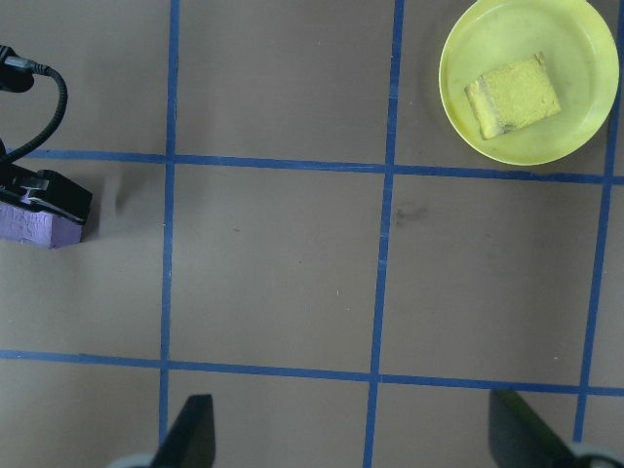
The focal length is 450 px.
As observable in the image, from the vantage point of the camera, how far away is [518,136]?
48.0 centimetres

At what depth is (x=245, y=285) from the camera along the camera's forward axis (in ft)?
1.68

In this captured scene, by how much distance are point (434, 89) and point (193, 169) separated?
0.28m

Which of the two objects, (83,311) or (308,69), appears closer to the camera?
(308,69)

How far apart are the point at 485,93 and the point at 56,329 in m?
0.54

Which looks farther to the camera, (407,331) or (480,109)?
(407,331)

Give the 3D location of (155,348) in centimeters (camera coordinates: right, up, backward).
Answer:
(-18.6, -13.4, -52.4)

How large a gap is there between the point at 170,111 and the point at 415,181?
281 millimetres

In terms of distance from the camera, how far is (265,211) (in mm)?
503

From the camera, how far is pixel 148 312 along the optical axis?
520 millimetres

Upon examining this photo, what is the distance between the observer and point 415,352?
513mm

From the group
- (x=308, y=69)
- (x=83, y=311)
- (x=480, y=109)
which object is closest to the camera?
(x=480, y=109)

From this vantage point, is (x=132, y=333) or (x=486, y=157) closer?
(x=486, y=157)

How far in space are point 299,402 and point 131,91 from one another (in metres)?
0.40

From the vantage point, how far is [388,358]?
51.5 centimetres

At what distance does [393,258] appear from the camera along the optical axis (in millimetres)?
503

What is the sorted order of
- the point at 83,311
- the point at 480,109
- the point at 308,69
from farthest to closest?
the point at 83,311 → the point at 308,69 → the point at 480,109

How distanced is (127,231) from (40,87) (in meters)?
0.19

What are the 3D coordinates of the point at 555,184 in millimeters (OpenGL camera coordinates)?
(260, 53, -489)

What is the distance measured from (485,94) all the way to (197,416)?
1.327 feet

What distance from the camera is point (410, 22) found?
0.48m

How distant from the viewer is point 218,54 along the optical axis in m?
0.49

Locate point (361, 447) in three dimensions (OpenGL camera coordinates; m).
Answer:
(0.053, -0.250, -0.527)
